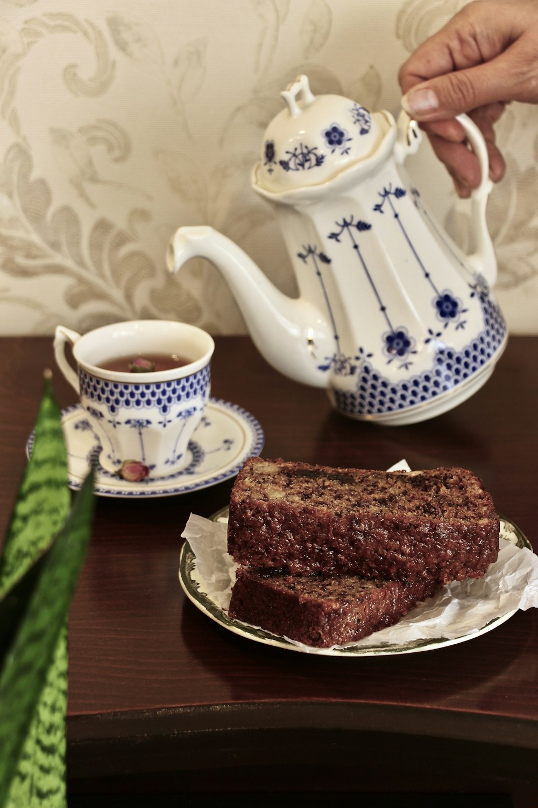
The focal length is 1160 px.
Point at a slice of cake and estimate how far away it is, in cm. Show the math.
Position in the image: (360, 520)
Edges: (230, 513), (498, 530)
Apparent size = √((498 - 230)² + (530 - 513)²) = 269 px
True size ≈ 13.2 cm
Depth = focal length × true size / apparent size = 1160 × 13.2 / 269 = 56.9 cm
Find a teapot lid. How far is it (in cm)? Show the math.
Position in the image: (314, 139)
Edges: (255, 171), (368, 111)
Apparent size = √((368 - 255)² + (171 - 111)²) = 128 px
True size ≈ 7.6 cm
Depth = focal length × true size / apparent size = 1160 × 7.6 / 128 = 68.9 cm
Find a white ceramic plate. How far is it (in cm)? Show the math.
Position in the image: (281, 641)
Edges: (189, 598), (513, 612)
Apparent size = √((513 - 189)² + (612 - 598)²) = 324 px
True size ≈ 15.3 cm
Depth = focal length × true size / apparent size = 1160 × 15.3 / 324 = 54.8 cm
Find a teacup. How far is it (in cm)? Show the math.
Position in the image: (140, 397)
Edges: (117, 323), (167, 475)
Apparent size = √((167 - 117)² + (475 - 323)²) = 160 px
True size ≈ 9.4 cm
Depth = focal length × true size / apparent size = 1160 × 9.4 / 160 = 68.2 cm
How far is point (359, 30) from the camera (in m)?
0.798
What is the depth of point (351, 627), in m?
0.527
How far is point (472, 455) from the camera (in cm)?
69.7
